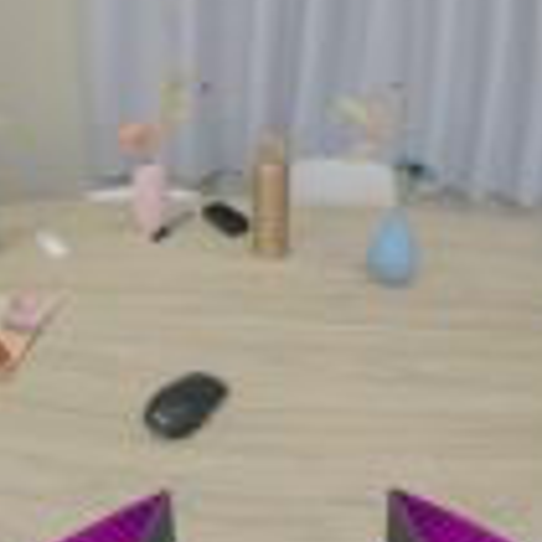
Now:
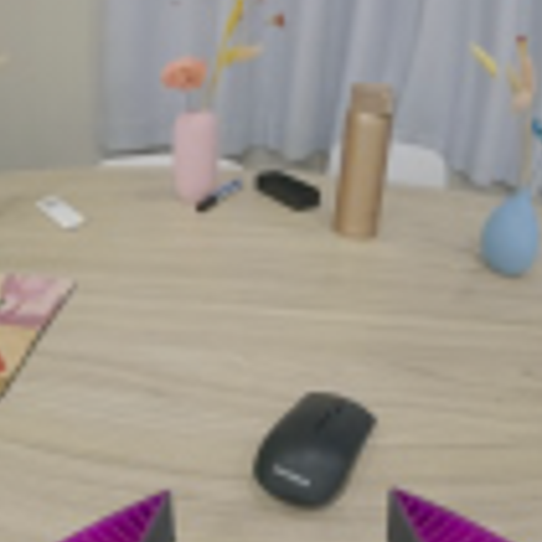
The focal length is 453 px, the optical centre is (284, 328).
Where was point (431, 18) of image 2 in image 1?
[373, 44]
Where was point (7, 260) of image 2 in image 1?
[13, 284]
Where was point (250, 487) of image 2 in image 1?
[144, 426]
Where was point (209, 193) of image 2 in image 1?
[162, 225]
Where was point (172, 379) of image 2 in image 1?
[113, 364]
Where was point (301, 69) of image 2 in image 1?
[256, 102]
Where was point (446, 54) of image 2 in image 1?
[389, 76]
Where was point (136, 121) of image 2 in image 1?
[120, 151]
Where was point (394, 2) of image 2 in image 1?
[340, 31]
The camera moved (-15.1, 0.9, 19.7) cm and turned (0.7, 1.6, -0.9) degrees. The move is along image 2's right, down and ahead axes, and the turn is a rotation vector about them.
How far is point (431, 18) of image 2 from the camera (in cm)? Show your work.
In image 1: (373, 44)
Lens distortion: too large to triangulate
Depth by eye ≈ 96.4 cm
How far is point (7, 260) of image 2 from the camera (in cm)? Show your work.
In image 1: (13, 284)
Lens distortion: too large to triangulate
Depth by eye ≈ 50.8 cm
